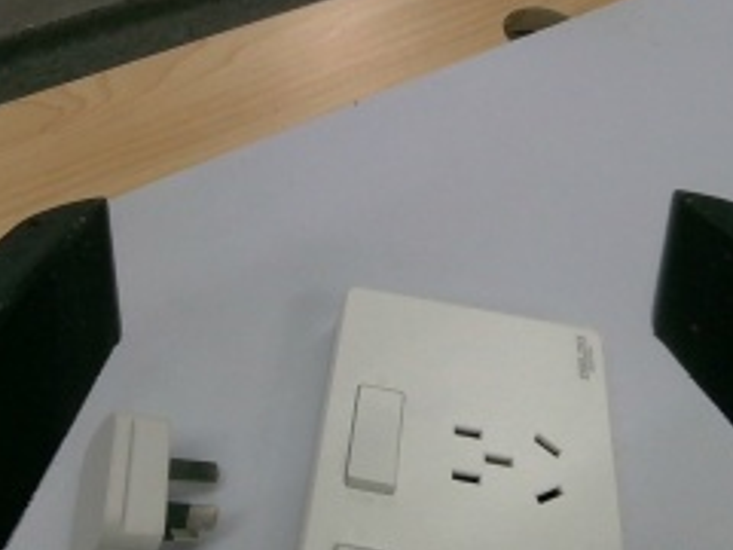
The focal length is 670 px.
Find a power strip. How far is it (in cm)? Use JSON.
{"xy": [462, 469], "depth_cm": 18.6}
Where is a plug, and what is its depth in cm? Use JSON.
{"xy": [129, 517], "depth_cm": 16.4}
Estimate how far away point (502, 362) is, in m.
0.207
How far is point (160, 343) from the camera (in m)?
0.230
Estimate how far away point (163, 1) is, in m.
1.385
